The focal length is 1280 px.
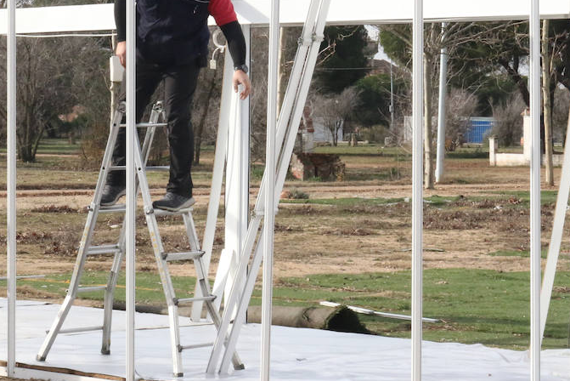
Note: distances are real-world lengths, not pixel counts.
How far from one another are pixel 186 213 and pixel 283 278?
19.9 ft

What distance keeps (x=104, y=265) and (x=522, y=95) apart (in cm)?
2411

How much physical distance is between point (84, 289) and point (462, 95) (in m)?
30.3

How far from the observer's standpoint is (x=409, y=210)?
67.2 feet

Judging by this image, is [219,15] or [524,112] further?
[524,112]

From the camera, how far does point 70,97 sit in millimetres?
33164

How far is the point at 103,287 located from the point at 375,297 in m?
4.64

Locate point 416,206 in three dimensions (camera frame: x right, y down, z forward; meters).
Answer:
(0.53, 0.06, 5.24)

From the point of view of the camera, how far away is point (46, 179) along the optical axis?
26487mm

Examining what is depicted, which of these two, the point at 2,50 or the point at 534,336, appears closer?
the point at 534,336

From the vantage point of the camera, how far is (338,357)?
23.5 feet

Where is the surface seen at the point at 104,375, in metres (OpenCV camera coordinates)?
(-0.91, 0.93, 6.47)

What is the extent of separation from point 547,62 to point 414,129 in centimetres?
2011

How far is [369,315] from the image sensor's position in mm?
9610

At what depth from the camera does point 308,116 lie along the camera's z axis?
103 feet

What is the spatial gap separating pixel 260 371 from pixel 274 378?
342mm

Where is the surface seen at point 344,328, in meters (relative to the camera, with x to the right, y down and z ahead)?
(0.38, 0.89, 8.35)

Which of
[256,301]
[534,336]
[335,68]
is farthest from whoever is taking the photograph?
[335,68]

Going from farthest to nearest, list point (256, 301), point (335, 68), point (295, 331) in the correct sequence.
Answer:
point (335, 68) → point (256, 301) → point (295, 331)

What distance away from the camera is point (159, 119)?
690cm

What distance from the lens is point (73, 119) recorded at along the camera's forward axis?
39557mm

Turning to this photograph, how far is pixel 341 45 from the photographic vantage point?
38.9 m

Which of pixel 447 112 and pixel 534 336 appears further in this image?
pixel 447 112
